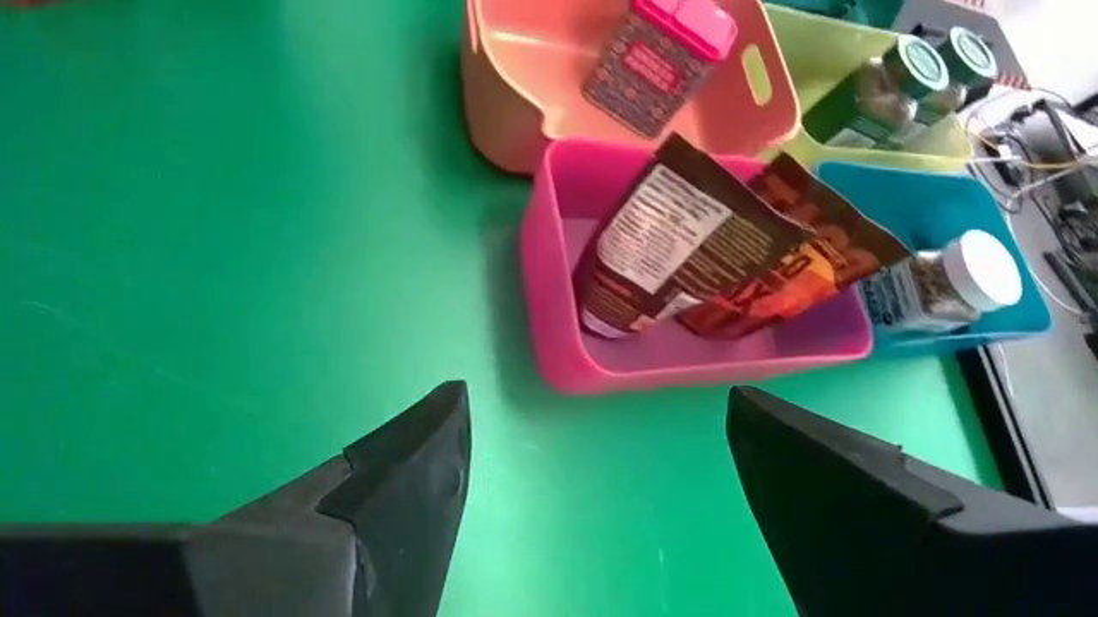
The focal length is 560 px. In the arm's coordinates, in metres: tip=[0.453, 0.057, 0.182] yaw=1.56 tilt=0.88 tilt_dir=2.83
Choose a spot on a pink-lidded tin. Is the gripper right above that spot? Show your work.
Pink-lidded tin: pixel (673, 40)
Spot straight below the gripper: (448, 513)
Error right in the image ≈ 0.091 m
Error up in the image ≈ 0.260 m
Image right, in the arm's axes = (cos(yaw), sin(yaw)) = (cos(1.56), sin(1.56)) = (0.011, 1.000)
Image up, in the arm's axes = (-sin(yaw), cos(yaw)) = (-1.000, 0.011)
Move = error right × image right + error up × image up = 0.091 × (0.011, 1.000) + 0.260 × (-1.000, 0.011) = (-0.259, 0.094) m
Goal = tip + move = (0.453, 0.057) + (-0.259, 0.094) = (0.194, 0.151) m
Length of the move = √((-0.259)² + 0.094²) = 0.276 m
Lined up (within 0.02 m)? 0.276 ≥ 0.02, so no
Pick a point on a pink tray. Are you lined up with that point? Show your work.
Pink tray: pixel (589, 365)
Spot straight below the gripper: (448, 513)
Error right in the image ≈ 0.044 m
Error up in the image ≈ 0.056 m
Image right, in the arm's axes = (cos(yaw), sin(yaw)) = (cos(1.56), sin(1.56)) = (0.011, 1.000)
Image up, in the arm's axes = (-sin(yaw), cos(yaw)) = (-1.000, 0.011)
Move = error right × image right + error up × image up = 0.044 × (0.011, 1.000) + 0.056 × (-1.000, 0.011) = (-0.056, 0.045) m
Goal = tip + move = (0.453, 0.057) + (-0.056, 0.045) = (0.397, 0.102) m
Length of the move = √((-0.056)² + 0.045²) = 0.072 m
Lined up (within 0.02 m)? 0.072 ≥ 0.02, so no
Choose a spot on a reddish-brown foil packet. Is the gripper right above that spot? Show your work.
Reddish-brown foil packet: pixel (695, 237)
Spot straight below the gripper: (448, 513)
Error right in the image ≈ 0.089 m
Error up in the image ≈ 0.118 m
Image right, in the arm's axes = (cos(yaw), sin(yaw)) = (cos(1.56), sin(1.56)) = (0.011, 1.000)
Image up, in the arm's axes = (-sin(yaw), cos(yaw)) = (-1.000, 0.011)
Move = error right × image right + error up × image up = 0.089 × (0.011, 1.000) + 0.118 × (-1.000, 0.011) = (-0.117, 0.090) m
Goal = tip + move = (0.453, 0.057) + (-0.117, 0.090) = (0.336, 0.147) m
Length of the move = √((-0.117)² + 0.090²) = 0.148 m
Lined up (within 0.02 m)? 0.148 ≥ 0.02, so no
